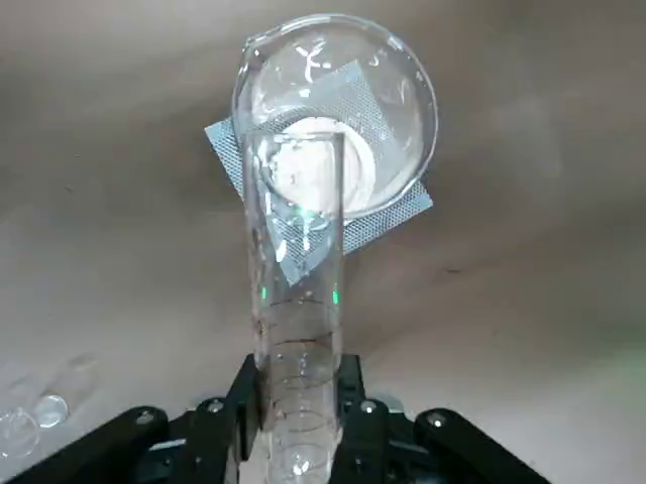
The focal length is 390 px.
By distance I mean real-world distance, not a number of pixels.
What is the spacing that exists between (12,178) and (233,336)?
0.27 m

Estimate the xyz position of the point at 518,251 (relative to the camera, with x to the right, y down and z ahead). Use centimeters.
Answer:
(22.2, 0.5, 44.7)

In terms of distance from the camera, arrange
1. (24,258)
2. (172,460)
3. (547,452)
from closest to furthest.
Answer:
(172,460) < (24,258) < (547,452)

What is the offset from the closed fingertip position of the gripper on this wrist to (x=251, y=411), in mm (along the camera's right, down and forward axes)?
(-15, 2, -32)

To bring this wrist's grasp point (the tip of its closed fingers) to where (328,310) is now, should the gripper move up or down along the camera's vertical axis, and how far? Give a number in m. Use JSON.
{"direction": "up", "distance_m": 0.030}

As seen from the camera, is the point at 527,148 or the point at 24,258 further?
the point at 527,148

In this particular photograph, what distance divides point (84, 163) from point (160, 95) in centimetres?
10.3

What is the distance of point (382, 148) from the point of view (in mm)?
295

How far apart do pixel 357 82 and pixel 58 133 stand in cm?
30.5

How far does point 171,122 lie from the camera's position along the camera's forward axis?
1.314 ft

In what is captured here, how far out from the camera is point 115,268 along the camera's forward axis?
0.39 metres

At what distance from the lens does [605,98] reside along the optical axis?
466mm

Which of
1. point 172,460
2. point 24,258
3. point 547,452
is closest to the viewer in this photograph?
point 172,460

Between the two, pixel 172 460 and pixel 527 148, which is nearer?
pixel 172 460

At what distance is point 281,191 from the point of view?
0.12 meters

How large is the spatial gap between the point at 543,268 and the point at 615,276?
9.4 cm

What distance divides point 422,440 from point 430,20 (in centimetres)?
46.8

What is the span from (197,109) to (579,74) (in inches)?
17.50

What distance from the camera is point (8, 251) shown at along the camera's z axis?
37.8 centimetres

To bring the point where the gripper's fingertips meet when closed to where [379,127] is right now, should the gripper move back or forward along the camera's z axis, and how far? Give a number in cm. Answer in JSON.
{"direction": "forward", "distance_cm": 14.0}

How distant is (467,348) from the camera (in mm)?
436

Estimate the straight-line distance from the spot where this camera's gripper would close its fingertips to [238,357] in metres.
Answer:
0.27

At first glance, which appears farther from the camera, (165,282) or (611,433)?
(611,433)

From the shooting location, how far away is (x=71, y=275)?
0.38 meters

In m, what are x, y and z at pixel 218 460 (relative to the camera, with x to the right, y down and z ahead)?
(-0.023, 0.046, 0.084)

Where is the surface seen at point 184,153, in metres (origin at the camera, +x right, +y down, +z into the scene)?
(-0.145, -0.097, 0.402)

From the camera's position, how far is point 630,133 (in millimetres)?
469
